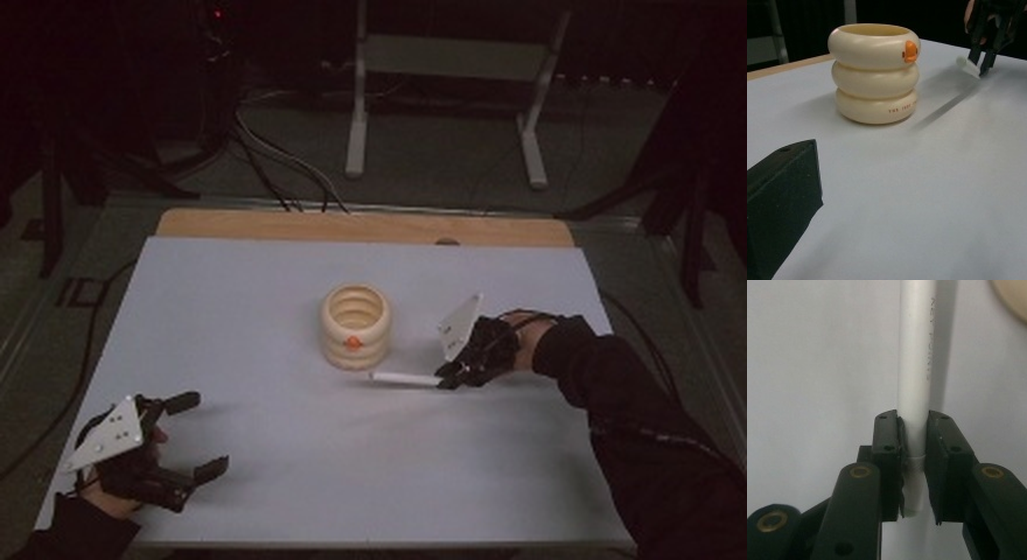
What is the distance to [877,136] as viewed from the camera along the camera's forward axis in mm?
288

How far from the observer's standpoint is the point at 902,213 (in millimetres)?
196

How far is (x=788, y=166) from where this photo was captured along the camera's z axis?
77 millimetres

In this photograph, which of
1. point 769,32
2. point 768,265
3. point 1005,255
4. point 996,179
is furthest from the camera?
point 769,32

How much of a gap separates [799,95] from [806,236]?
250 mm

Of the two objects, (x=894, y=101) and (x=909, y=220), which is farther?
(x=894, y=101)

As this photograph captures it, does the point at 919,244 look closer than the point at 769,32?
Yes

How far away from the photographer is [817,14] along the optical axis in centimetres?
235.1

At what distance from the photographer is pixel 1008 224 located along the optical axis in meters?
0.182

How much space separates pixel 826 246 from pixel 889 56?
183 mm

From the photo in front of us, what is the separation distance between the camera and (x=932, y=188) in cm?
21.7

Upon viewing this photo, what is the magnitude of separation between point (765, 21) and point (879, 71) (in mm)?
1764

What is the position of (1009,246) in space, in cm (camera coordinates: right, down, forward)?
(8.6, 7.5, 16.7)

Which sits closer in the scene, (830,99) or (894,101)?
(894,101)

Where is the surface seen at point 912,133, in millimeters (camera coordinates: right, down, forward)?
(30, -7, 293)

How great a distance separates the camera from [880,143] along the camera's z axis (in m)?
0.275

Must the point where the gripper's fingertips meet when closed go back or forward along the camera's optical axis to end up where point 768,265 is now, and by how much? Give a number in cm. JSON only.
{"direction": "back", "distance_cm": 4.2}

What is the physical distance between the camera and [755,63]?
1770 millimetres

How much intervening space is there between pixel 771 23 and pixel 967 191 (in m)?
1.863

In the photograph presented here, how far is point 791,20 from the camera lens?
2.194 metres

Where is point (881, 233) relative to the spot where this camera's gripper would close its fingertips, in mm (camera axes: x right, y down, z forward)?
(-28, 59, 70)

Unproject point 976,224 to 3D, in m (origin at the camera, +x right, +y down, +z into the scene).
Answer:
(0.067, 0.064, 0.183)

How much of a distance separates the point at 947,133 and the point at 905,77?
8.0 centimetres

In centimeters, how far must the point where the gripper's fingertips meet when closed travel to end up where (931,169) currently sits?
13.0

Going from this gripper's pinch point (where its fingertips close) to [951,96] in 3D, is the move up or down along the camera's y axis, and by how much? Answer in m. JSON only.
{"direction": "up", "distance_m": 0.075}

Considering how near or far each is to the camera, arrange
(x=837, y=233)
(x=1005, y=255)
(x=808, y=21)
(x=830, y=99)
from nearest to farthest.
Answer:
(x=1005, y=255) < (x=837, y=233) < (x=830, y=99) < (x=808, y=21)

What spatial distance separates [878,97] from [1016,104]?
0.720 feet
